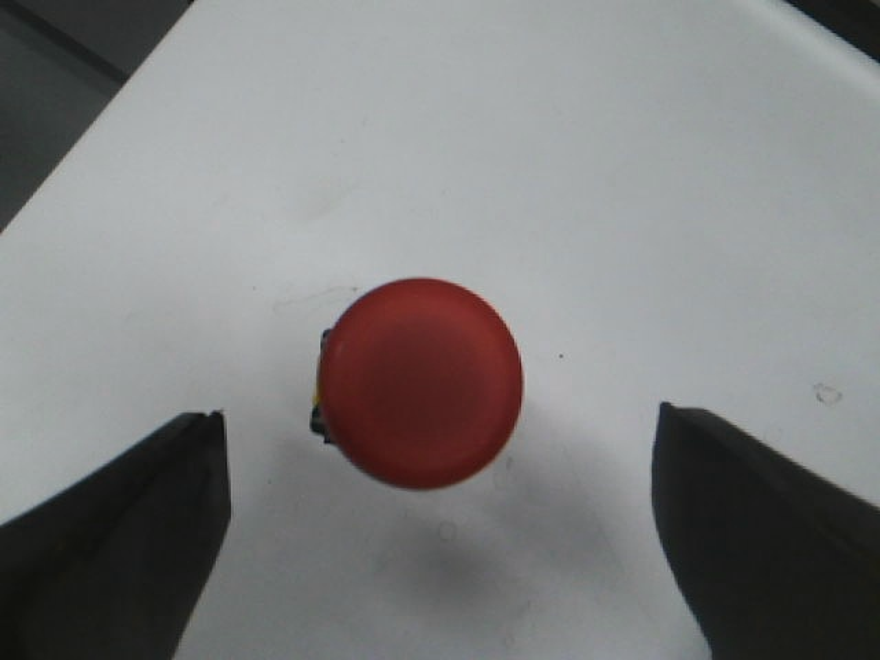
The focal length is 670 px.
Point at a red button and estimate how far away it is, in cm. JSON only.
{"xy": [420, 374], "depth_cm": 12.5}
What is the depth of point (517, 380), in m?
0.129
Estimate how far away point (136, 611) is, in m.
0.081
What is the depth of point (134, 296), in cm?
19.3
